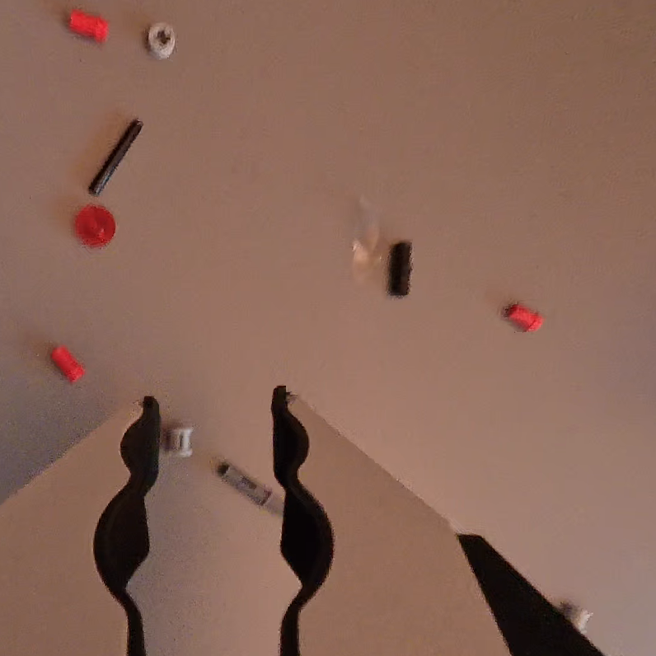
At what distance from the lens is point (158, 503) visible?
184 millimetres

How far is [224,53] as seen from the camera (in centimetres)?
21.0

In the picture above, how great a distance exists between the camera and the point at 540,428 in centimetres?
23.2

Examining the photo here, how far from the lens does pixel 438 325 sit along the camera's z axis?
22.3cm

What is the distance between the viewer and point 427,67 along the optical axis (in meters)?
0.233

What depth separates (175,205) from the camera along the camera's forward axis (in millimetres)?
198
